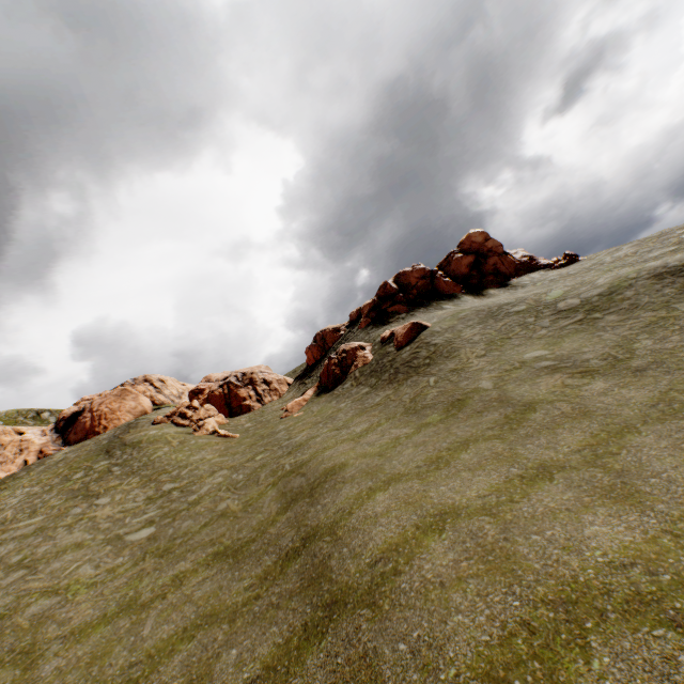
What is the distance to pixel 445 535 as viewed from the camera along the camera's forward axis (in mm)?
7148

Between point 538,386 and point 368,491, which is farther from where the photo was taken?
point 538,386

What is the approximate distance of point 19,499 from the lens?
23703 millimetres

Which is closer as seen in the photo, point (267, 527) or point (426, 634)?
point (426, 634)

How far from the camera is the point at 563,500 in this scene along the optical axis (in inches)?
282

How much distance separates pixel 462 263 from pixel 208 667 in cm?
4184

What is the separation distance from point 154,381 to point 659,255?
73.4 m

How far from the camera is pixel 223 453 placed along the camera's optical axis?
957 inches

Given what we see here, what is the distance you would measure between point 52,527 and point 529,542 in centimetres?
2353

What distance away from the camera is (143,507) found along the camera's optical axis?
1906 centimetres

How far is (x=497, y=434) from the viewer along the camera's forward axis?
11.4 m

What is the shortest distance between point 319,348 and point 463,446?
34.1m

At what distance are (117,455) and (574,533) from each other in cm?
3080

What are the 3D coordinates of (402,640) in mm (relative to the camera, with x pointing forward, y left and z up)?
(5457, -964, -4766)

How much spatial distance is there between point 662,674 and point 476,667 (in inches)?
80.8

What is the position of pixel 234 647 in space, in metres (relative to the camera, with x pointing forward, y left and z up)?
(7.47, 2.35, -6.67)

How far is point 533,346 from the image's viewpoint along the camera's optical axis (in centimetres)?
1766

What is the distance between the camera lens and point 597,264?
100 ft

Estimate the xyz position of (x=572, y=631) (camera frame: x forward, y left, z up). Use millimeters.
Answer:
(4582, -3086, -3873)

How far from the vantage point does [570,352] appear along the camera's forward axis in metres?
15.5

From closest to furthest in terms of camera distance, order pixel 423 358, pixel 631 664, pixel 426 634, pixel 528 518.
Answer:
pixel 631 664 → pixel 426 634 → pixel 528 518 → pixel 423 358

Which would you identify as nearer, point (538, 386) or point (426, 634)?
point (426, 634)

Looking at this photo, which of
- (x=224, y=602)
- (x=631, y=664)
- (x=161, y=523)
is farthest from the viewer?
(x=161, y=523)
